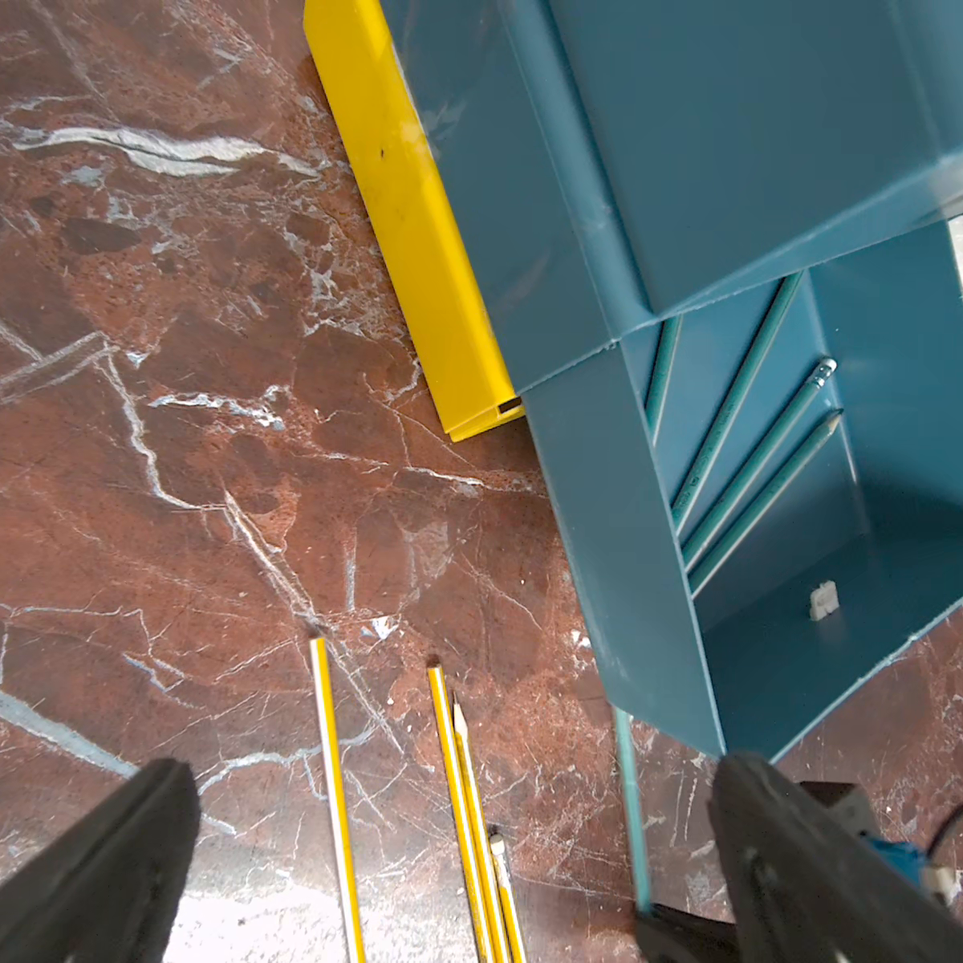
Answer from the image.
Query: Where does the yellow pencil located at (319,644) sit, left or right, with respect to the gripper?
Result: left
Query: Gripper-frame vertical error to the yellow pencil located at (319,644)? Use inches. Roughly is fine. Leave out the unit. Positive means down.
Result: 3
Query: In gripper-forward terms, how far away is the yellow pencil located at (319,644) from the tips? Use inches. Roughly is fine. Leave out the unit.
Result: 5
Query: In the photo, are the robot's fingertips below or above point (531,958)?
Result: above
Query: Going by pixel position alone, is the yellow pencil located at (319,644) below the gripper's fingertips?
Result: no
